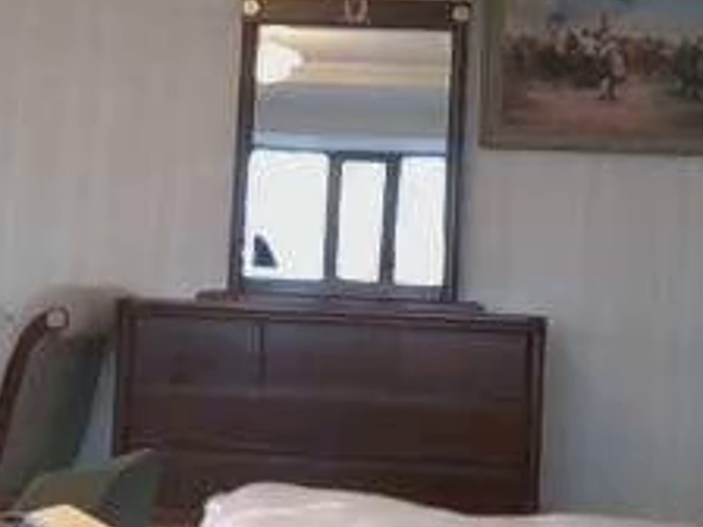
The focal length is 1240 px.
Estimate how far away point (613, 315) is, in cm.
375.2
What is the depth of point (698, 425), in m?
3.716
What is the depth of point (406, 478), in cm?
327.7
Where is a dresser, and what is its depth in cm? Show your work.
Location: (415, 403)
Edge pixels: (114, 421), (538, 421)
Apparent span = 538 - 114 = 424 px
True span ~ 113.4 cm
Depth = focal length * true span / apparent span = 1240 * 113.4 / 424 = 331.6 cm
